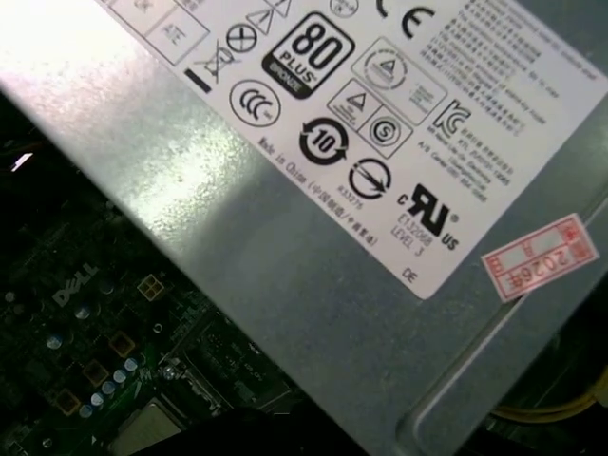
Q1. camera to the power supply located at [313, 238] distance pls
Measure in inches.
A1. 2.0 in.

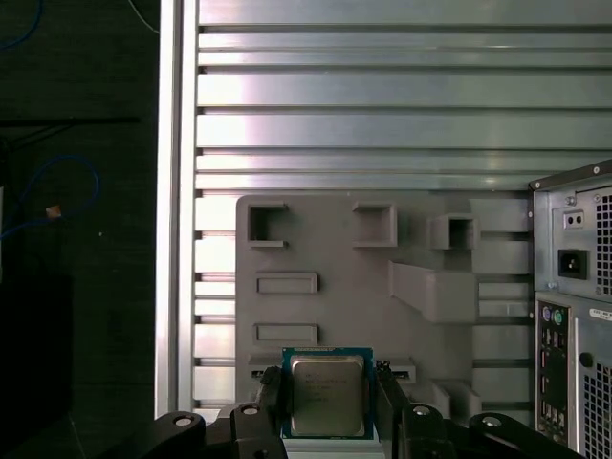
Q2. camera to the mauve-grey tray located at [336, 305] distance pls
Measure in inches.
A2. 13.7 in.

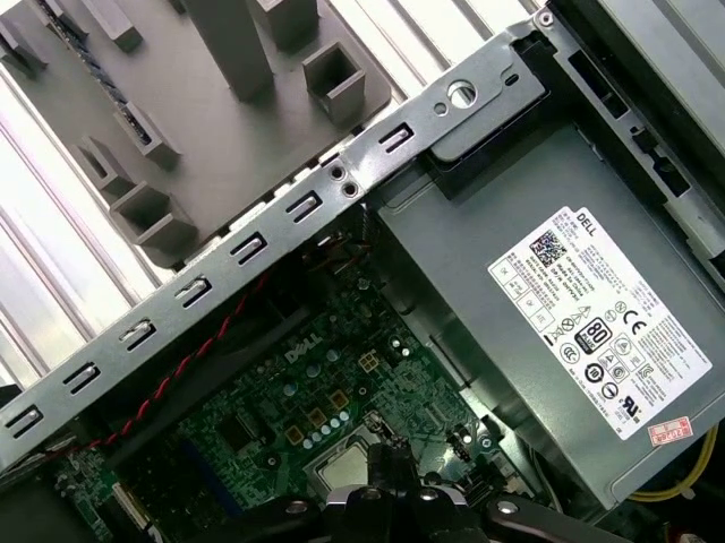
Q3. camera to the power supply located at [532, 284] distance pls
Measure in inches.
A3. 6.2 in.

